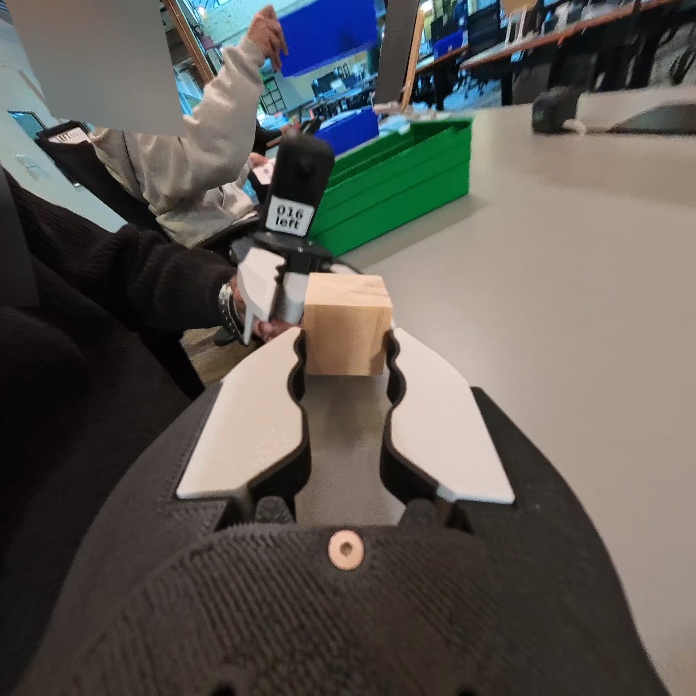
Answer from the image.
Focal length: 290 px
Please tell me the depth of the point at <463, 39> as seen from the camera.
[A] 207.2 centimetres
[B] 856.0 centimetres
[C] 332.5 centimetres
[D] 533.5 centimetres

C

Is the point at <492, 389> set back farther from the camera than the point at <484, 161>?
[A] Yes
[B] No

B

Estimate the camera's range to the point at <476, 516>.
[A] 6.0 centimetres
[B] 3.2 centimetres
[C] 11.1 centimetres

A

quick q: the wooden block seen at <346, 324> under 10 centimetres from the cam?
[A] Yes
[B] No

B

